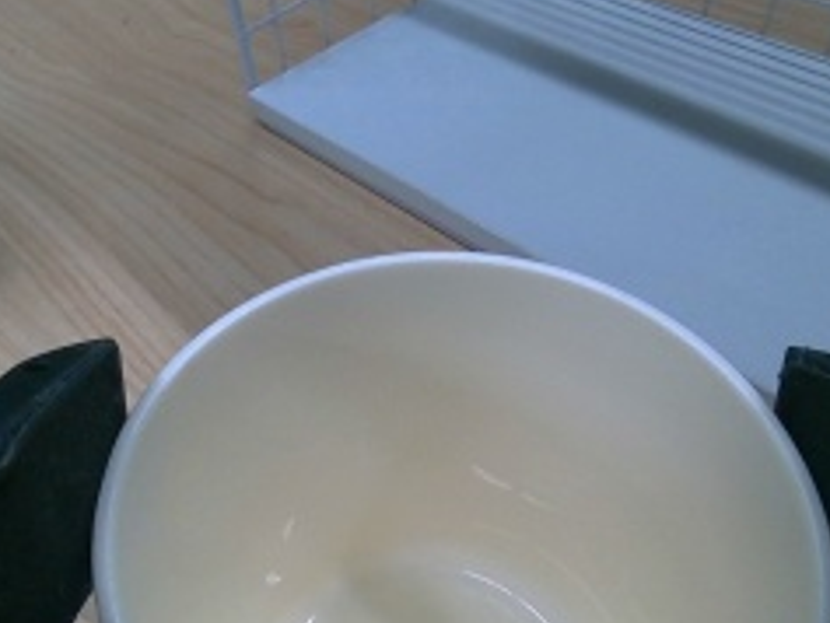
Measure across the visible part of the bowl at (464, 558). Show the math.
Actual size: about 7.7 cm
Edges: (99, 514), (821, 514)
Apparent size = 821 - 99 = 722 px
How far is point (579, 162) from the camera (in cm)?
25.0
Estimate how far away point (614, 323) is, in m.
0.100
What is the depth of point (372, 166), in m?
0.261
